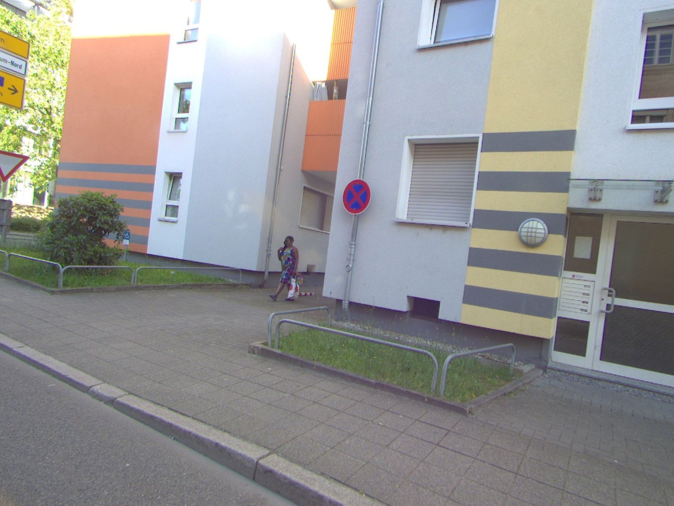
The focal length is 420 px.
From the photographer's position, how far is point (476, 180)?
20.4 ft

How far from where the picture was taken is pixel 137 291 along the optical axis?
9.44m

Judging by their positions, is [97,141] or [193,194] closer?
[193,194]

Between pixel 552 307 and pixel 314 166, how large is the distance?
9081 millimetres

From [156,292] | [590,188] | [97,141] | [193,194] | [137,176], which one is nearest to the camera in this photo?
[590,188]

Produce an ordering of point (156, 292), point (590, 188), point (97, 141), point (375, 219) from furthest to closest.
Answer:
point (97, 141), point (156, 292), point (375, 219), point (590, 188)

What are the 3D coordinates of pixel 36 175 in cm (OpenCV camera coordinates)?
(-2323, -579, 3379)

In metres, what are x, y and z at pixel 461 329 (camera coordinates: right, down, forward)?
(1.95, 1.14, 6.34)

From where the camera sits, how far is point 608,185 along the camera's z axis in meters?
5.32

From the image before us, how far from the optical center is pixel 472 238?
6.20 metres

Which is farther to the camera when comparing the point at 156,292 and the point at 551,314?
the point at 156,292

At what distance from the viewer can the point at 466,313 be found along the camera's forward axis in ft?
20.2

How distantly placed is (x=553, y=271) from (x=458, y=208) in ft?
5.80

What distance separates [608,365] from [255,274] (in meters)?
9.16

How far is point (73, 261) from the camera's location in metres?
9.55

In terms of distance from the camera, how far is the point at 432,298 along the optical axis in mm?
6478

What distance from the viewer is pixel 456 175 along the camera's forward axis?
6703 millimetres

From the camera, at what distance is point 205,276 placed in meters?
11.7

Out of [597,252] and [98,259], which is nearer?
[597,252]

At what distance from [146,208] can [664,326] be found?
14.2 metres

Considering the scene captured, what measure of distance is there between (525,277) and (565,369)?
1332 millimetres

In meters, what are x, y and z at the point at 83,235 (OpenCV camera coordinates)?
(-5.62, -0.37, 9.60)

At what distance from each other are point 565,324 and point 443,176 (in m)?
2.87
